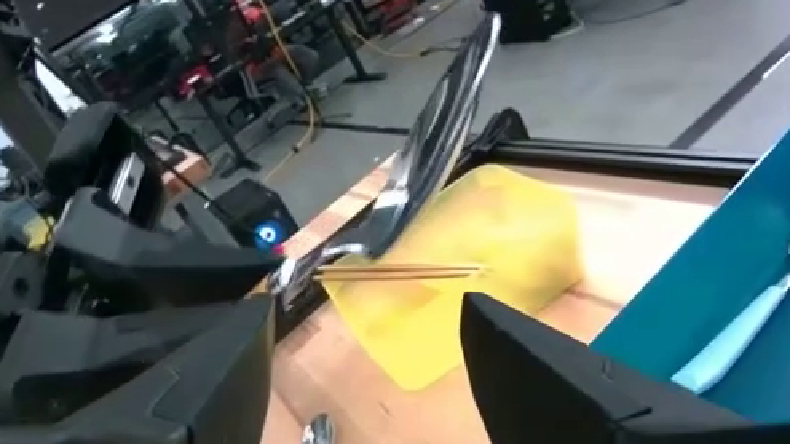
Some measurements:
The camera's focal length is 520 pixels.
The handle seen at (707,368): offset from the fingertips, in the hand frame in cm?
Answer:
19.3 cm to the right, 11.2 cm down and 13.9 cm forward in the hand's frame.
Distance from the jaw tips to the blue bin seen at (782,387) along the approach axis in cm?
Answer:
12.2 cm forward.
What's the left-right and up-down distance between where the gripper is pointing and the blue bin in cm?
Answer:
Correction is 22.0 cm to the right and 11.2 cm down.
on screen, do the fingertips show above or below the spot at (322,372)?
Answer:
In the picture, the fingertips are above the spot at (322,372).
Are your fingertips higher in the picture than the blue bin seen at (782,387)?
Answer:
Yes.
